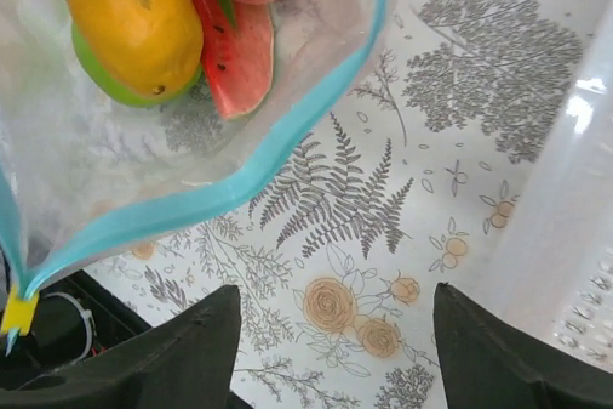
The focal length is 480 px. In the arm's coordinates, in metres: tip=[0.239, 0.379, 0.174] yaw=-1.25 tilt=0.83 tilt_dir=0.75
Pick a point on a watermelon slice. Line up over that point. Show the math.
Watermelon slice: pixel (236, 57)
Where the gripper would land: (446, 234)
Error right in the picture ≈ -0.120 m
Error up in the picture ≈ 0.107 m
Picture right, in the arm's axes = (cos(yaw), sin(yaw)) = (cos(-1.25), sin(-1.25)) = (0.315, -0.949)
Picture up, in the arm's axes = (-sin(yaw), cos(yaw)) = (0.949, 0.315)
Move = error right * picture right + error up * picture up = -0.120 * (0.315, -0.949) + 0.107 * (0.949, 0.315) = (0.064, 0.148) m
New position = tip + move = (0.239, 0.379) + (0.064, 0.148) = (0.303, 0.527) m
Length of the move = sqrt(0.064^2 + 0.148^2) = 0.161 m
Lined up to begin with (within 0.02 m)? 0.161 >= 0.02, so no
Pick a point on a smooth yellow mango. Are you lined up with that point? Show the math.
Smooth yellow mango: pixel (131, 9)
Where the gripper would land: (446, 234)
Error right in the picture ≈ -0.125 m
Error up in the picture ≈ 0.115 m
Picture right, in the arm's axes = (cos(yaw), sin(yaw)) = (cos(-1.25), sin(-1.25)) = (0.315, -0.949)
Picture up, in the arm's axes = (-sin(yaw), cos(yaw)) = (0.949, 0.315)
Move = error right * picture right + error up * picture up = -0.125 * (0.315, -0.949) + 0.115 * (0.949, 0.315) = (0.070, 0.155) m
New position = tip + move = (0.239, 0.379) + (0.070, 0.155) = (0.309, 0.534) m
Length of the move = sqrt(0.070^2 + 0.155^2) = 0.170 m
Lined up (within 0.02 m)? 0.170 >= 0.02, so no
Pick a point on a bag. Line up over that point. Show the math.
Bag: pixel (75, 176)
Where the gripper would land: (446, 234)
Error right in the picture ≈ -0.324 m
Error up in the picture ≈ 0.035 m
Picture right, in the arm's axes = (cos(yaw), sin(yaw)) = (cos(-1.25), sin(-1.25)) = (0.315, -0.949)
Picture up, in the arm's axes = (-sin(yaw), cos(yaw)) = (0.949, 0.315)
Move = error right * picture right + error up * picture up = -0.324 * (0.315, -0.949) + 0.035 * (0.949, 0.315) = (-0.069, 0.319) m
New position = tip + move = (0.239, 0.379) + (-0.069, 0.319) = (0.170, 0.698) m
Length of the move = sqrt((-0.069)^2 + 0.319^2) = 0.326 m
Lined up to begin with (within 0.02 m)? 0.326 >= 0.02, so no
